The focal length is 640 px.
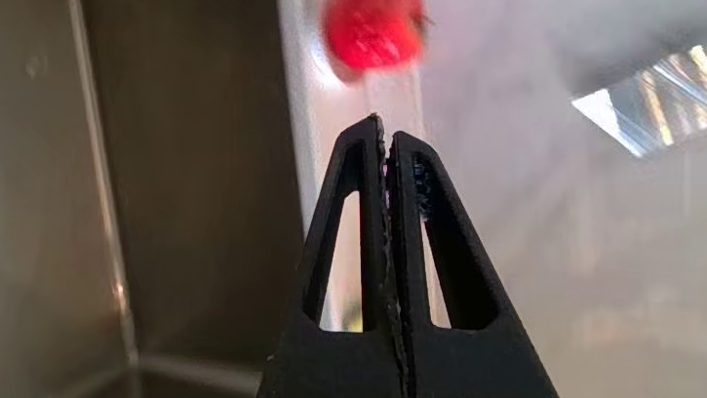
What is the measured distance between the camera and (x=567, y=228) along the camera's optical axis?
553 millimetres

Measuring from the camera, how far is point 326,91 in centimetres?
51.8

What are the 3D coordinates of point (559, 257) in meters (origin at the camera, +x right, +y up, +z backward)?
(0.176, -0.049, -0.562)

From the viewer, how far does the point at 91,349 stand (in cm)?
57.6

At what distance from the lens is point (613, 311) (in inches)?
21.78

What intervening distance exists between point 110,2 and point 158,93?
9.3 centimetres

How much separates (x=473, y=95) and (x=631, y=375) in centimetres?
27.4

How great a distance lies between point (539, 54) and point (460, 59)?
0.066 metres

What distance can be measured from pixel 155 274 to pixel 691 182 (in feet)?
1.505

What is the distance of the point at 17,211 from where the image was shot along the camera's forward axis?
0.511m

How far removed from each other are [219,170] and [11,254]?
183mm

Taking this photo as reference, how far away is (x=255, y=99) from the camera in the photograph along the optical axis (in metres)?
0.504

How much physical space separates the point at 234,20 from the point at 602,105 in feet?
0.994

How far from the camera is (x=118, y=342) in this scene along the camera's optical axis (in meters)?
0.602

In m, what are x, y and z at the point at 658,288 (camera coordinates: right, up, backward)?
(0.248, -0.072, -0.535)

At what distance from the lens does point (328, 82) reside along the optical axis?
52.0 centimetres

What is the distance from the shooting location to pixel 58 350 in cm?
54.6

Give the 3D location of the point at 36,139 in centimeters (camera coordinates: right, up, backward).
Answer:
(-27.2, 5.2, -52.8)
